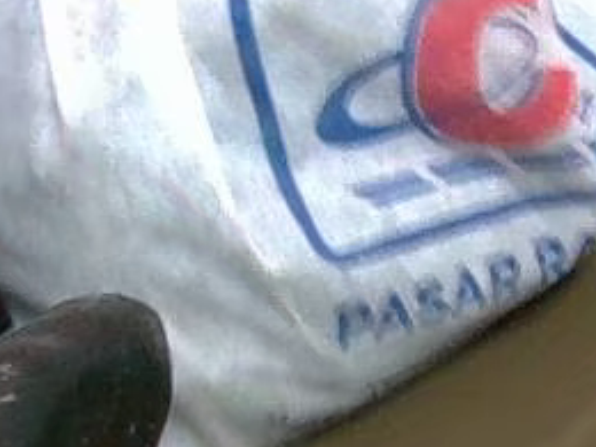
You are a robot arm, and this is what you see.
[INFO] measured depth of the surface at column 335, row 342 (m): 0.299
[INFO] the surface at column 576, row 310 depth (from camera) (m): 0.343
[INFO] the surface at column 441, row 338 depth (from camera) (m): 0.324
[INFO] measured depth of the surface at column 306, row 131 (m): 0.296
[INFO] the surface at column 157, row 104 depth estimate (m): 0.285
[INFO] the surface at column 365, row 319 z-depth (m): 0.301
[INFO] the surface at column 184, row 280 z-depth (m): 0.282
